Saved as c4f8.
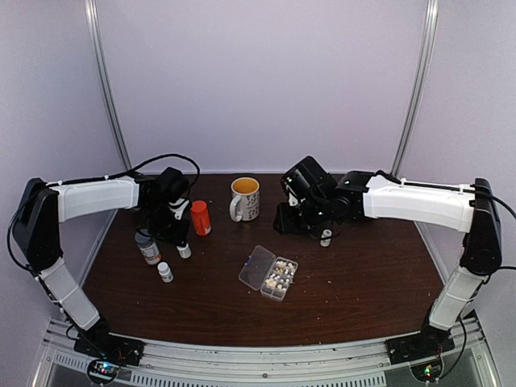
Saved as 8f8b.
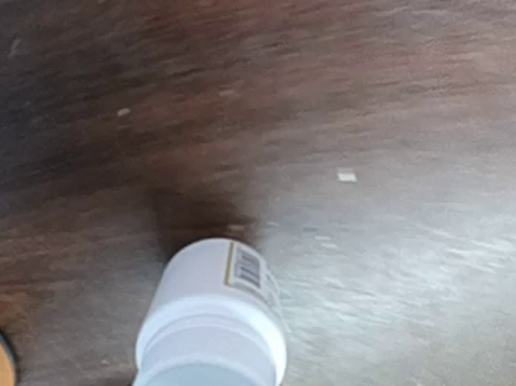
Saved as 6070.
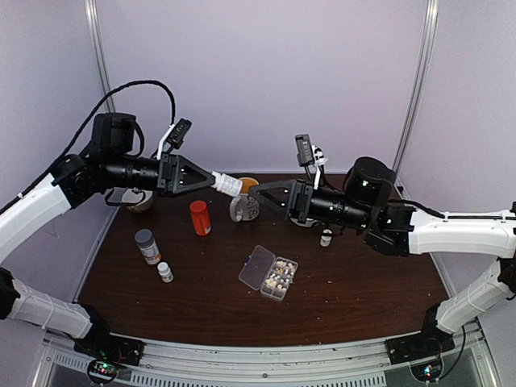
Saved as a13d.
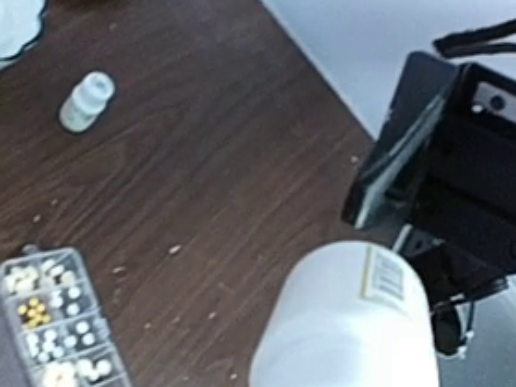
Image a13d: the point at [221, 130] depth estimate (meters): 0.63
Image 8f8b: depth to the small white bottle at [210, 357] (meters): 0.09
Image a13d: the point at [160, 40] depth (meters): 0.63
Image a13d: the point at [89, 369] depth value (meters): 0.43
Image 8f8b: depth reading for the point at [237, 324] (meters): 0.10
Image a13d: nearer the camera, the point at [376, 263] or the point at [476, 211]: point at [376, 263]
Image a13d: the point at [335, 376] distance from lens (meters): 0.09
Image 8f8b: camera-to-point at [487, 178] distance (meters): 0.16
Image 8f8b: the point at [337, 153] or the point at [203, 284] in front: point at [203, 284]
